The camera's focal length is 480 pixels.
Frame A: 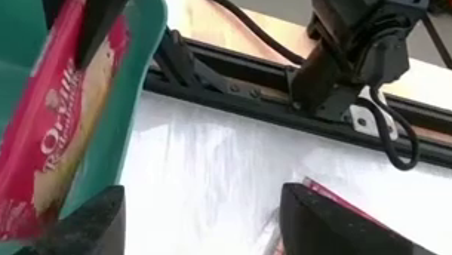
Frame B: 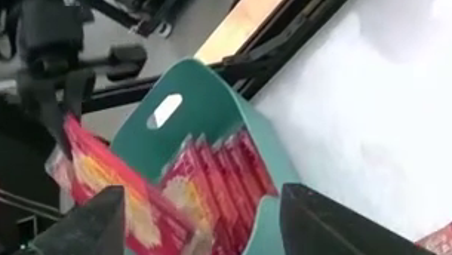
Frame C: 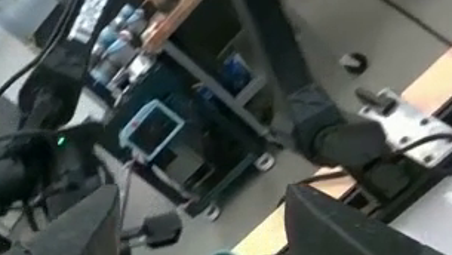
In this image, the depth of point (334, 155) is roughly 51.9 centimetres.
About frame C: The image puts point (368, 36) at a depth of 284.2 centimetres.
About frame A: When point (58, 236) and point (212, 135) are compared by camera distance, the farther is point (212, 135).
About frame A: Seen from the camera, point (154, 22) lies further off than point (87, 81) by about 6.9 centimetres.
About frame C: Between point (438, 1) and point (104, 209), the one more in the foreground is point (104, 209).
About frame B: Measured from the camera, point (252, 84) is 60.3 centimetres away.
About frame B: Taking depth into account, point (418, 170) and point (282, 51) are 22.5 centimetres apart.
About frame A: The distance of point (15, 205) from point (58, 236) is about 14.8 centimetres.
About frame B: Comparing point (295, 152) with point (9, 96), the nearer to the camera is point (9, 96).
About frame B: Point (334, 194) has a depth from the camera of 46.9 centimetres.
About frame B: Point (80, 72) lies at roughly 43.8 centimetres from the camera.
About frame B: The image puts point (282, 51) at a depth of 58.1 centimetres.
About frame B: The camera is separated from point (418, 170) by 41.8 centimetres.
